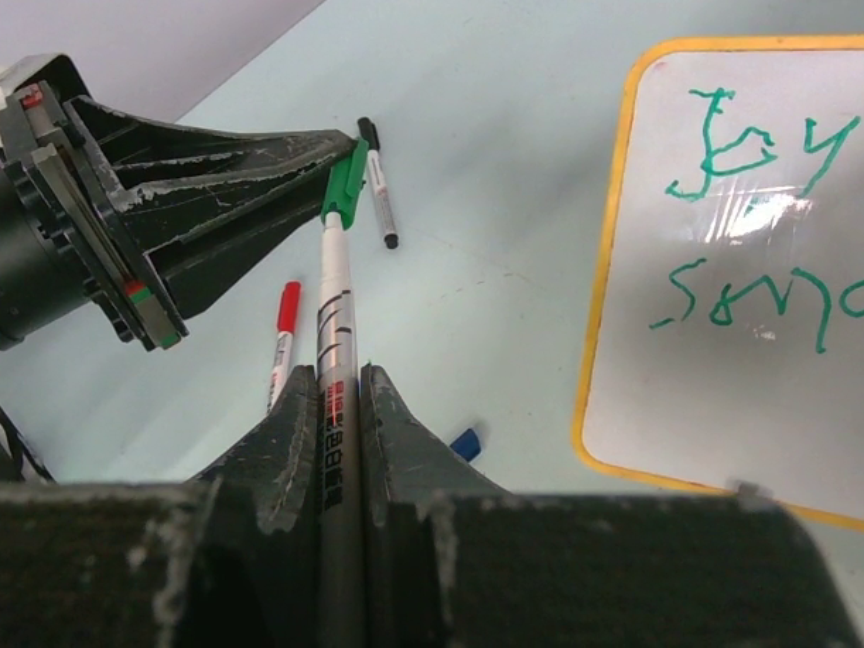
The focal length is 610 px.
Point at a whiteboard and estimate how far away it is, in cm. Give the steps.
Location: (762, 358)
Edge pixels: (757, 38), (757, 484)
Size in pixels = 484 - 38 = 446 px
True size ≈ 19.8 cm
Distance = focal length × true size / size in pixels = 610 × 19.8 / 446 = 27.1 cm
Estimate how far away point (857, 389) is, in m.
0.26
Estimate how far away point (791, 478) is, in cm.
27.9
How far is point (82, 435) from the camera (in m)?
0.42
